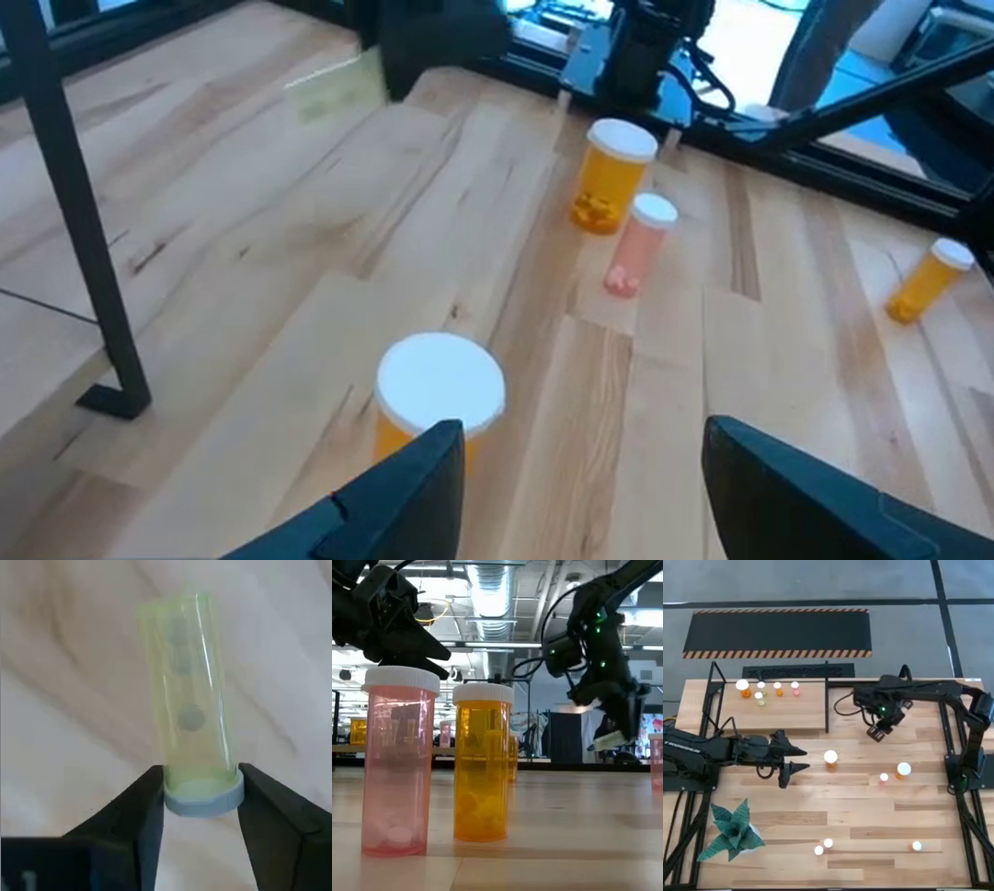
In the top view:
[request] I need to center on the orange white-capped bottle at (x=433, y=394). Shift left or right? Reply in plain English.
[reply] Left for the orange white-capped bottle at (x=433, y=394).
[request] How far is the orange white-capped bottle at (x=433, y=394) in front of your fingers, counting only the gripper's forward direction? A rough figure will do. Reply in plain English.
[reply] Estimated 90 mm.
